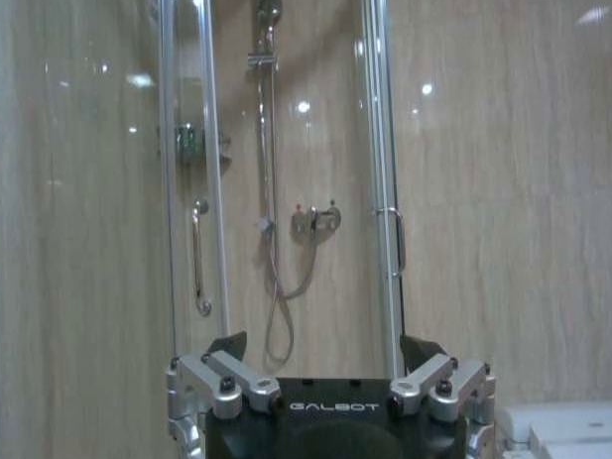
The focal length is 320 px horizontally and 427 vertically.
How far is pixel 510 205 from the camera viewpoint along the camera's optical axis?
1.32 metres

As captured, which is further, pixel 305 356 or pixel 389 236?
pixel 305 356

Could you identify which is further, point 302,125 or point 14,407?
point 302,125

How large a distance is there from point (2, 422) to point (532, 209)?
1699 millimetres

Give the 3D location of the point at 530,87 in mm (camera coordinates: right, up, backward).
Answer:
(940, 445, -1335)

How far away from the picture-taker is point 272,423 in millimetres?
122

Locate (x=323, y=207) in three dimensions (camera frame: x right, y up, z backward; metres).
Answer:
(0.082, 0.071, -1.390)

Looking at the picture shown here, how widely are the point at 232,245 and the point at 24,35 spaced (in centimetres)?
83.5

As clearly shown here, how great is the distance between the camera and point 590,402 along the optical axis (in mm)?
1229

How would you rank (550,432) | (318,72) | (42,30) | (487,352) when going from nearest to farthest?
1. (42,30)
2. (550,432)
3. (487,352)
4. (318,72)

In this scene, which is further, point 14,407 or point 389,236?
point 389,236

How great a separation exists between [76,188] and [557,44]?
5.757 feet

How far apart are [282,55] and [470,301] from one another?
1.13 m

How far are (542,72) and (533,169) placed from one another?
1.003 ft

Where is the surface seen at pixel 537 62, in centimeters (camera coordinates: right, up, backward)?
(96.9, 52.3, -133.5)

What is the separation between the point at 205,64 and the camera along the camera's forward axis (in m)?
0.59

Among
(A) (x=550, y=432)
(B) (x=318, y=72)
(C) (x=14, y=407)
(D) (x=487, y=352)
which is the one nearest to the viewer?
(C) (x=14, y=407)

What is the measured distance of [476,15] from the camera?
136.5 centimetres

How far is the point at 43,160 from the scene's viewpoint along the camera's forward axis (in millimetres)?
734

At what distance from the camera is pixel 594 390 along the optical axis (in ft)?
4.11

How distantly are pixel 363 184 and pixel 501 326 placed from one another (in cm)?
71.1

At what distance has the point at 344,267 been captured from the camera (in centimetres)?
136.5

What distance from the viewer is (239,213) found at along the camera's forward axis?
1.42 m
